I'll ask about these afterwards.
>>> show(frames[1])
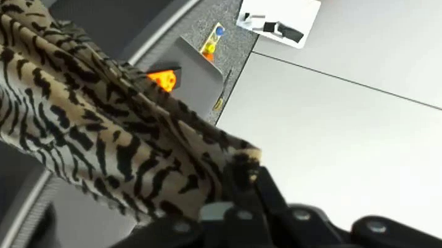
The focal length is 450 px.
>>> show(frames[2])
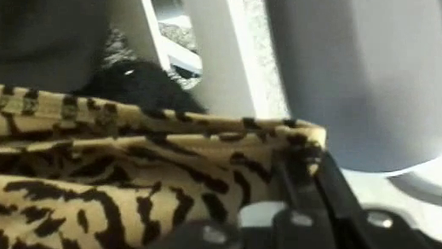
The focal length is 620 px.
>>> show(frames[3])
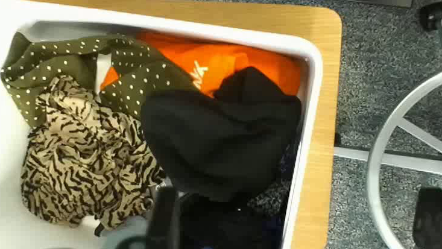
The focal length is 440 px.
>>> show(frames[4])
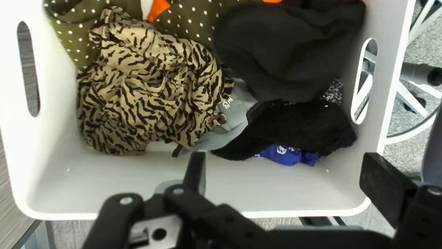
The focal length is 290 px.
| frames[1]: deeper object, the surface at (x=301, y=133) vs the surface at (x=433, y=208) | surface at (x=301, y=133) |
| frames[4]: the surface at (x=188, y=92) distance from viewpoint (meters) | 0.39 |
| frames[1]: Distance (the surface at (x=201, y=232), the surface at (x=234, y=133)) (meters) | 2.10 |
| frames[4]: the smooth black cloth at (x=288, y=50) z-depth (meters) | 0.33 |
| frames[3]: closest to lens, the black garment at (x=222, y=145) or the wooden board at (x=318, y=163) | black garment |
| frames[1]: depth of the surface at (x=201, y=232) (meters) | 0.12 |
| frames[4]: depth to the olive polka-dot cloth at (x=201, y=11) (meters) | 0.34 |
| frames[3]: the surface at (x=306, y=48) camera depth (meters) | 0.38 |
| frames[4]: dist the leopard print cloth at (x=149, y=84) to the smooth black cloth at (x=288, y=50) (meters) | 0.18 |
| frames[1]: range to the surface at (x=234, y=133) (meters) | 2.22 |
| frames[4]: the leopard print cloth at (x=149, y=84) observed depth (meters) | 0.37 |
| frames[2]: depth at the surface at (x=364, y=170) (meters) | 0.60 |
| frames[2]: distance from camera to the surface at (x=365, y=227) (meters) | 0.13 |
